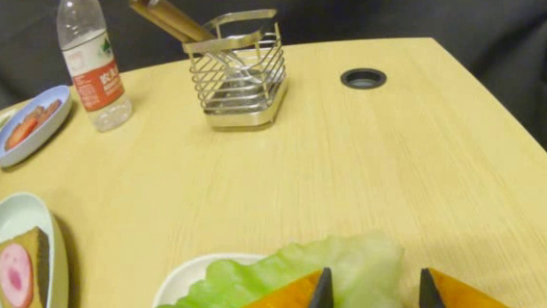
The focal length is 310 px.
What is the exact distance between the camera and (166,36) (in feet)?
2.004

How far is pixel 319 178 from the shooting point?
24.6 cm

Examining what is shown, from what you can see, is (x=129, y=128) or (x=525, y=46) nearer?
(x=129, y=128)

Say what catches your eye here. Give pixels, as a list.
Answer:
- oval plate (17,215)

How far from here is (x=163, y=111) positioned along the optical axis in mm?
404

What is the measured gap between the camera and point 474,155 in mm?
228

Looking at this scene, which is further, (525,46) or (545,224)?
(525,46)

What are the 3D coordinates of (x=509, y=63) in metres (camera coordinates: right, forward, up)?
(0.534, 0.541, 0.252)

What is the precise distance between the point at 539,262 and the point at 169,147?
34.7 cm

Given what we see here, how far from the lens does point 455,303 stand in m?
0.091

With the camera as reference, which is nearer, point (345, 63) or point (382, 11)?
point (345, 63)

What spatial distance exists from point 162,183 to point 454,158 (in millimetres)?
263

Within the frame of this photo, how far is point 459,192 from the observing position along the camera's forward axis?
0.199 m

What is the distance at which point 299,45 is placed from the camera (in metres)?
0.515

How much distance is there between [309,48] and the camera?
0.499 m

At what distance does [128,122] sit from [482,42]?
0.721m

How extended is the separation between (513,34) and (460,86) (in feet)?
1.300

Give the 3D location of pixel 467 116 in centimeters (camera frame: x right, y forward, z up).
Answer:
(20.1, 27.6, 4.5)
